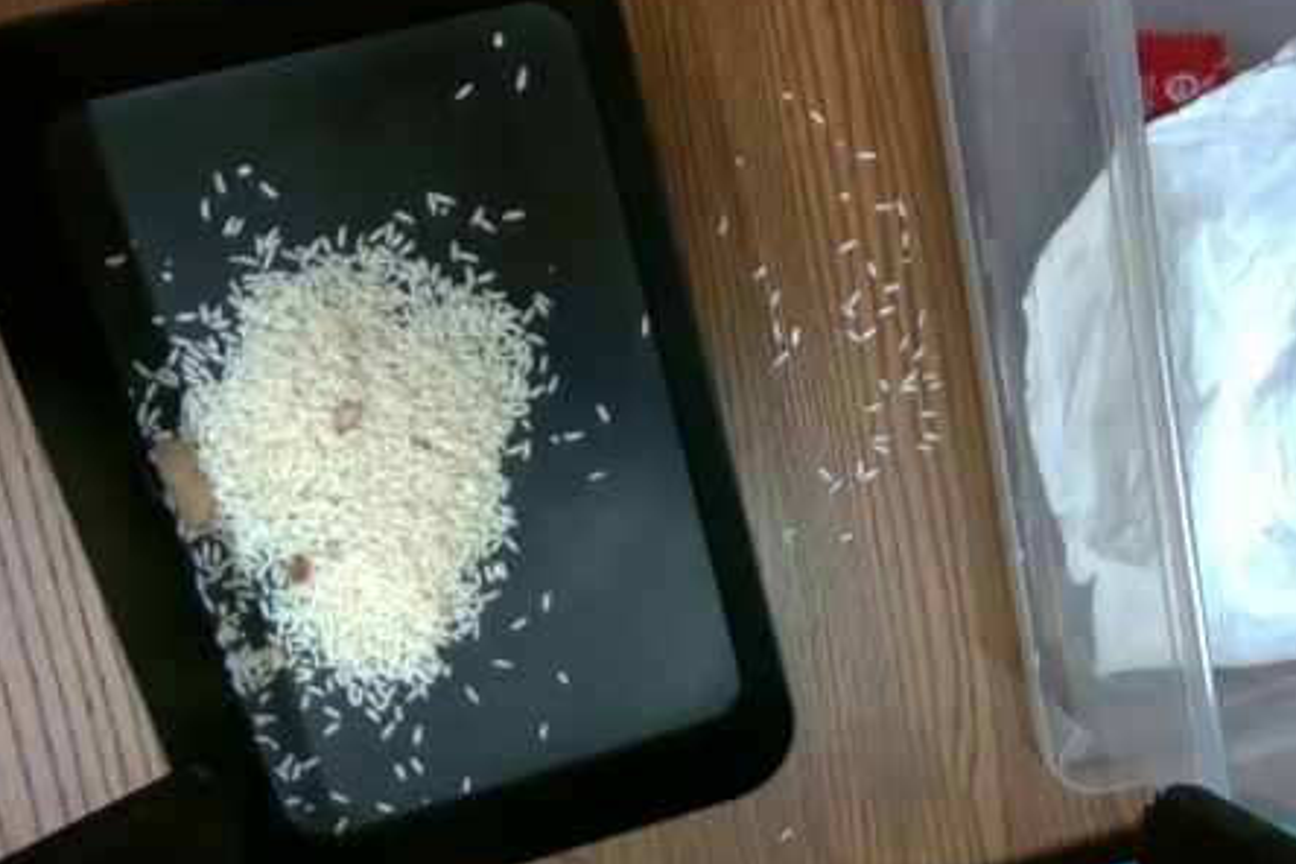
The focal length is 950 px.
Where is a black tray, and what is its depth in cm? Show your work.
Location: (284, 71)
Opposite edges: (66, 498), (695, 341)
Span in pixels = √((695 - 66)² + (498 - 341)²) = 648 px
Physical span ≈ 20.7 cm
Depth = focal length × physical span / span in pixels = 950 × 20.7 / 648 = 30.3 cm
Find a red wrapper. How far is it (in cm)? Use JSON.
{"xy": [1186, 62], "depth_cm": 28.8}
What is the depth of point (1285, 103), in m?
0.292
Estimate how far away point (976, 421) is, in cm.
34.3
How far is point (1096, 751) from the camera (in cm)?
36.5
